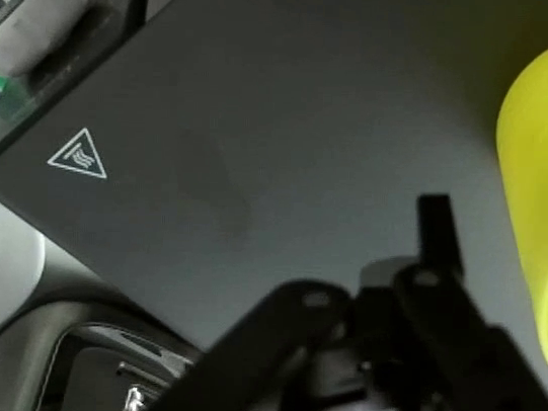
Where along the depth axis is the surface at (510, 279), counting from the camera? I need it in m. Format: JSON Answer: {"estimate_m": 0.248}
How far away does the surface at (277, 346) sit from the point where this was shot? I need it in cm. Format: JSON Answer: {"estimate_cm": 11.0}
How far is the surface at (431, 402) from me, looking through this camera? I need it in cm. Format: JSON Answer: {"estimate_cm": 9.8}
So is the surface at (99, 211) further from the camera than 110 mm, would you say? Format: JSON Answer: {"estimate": true}
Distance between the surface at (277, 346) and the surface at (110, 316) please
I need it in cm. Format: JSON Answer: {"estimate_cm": 40.0}
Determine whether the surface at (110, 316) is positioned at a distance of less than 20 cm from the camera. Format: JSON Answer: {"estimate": false}
